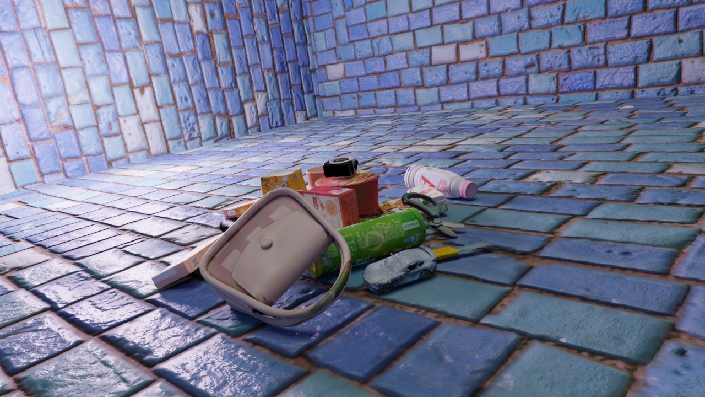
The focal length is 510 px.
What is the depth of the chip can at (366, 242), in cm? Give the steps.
Edges: (308, 268), (426, 231)
Real size across the view ≈ 21.5 cm
Size in pixels = √((426 - 308)² + (268 - 231)²) = 124 px
Depth = focal length · real size / size in pixels = 510 · 21.5 / 124 = 88.4 cm
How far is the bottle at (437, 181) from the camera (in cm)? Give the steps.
Edges: (405, 173), (476, 192)
Real size across the view ≈ 17.7 cm
Size in pixels = √((476 - 405)² + (192 - 173)²) = 73 px
Depth = focal length · real size / size in pixels = 510 · 17.7 / 73 = 123.7 cm
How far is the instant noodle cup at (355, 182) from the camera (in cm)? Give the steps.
Edges: (315, 185), (378, 185)
Real size across the view ≈ 13.4 cm
Size in pixels = 378 - 315 = 63 px
Depth = focal length · real size / size in pixels = 510 · 13.4 / 63 = 108.5 cm
